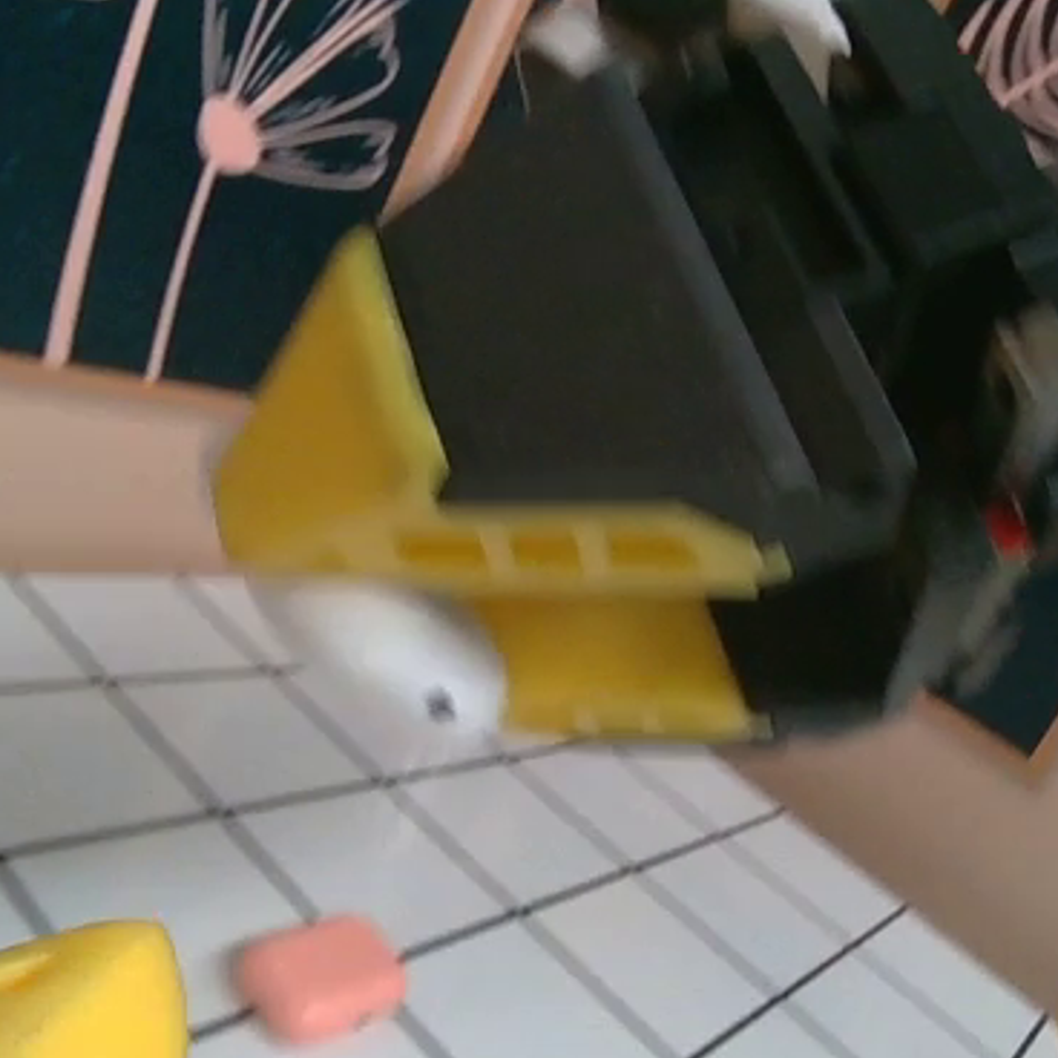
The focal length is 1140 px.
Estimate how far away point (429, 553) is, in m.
0.129
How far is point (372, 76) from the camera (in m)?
0.610
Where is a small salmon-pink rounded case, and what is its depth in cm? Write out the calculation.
Location: (323, 978)
Edges: (252, 1005), (393, 949)
Span in the image = √((393 - 252)² + (1005 - 949)²) = 152 px
Physical span ≈ 5.6 cm
Depth = focal length · physical span / span in the image = 1140 · 5.6 / 152 = 42.0 cm
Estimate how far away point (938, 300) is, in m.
0.127
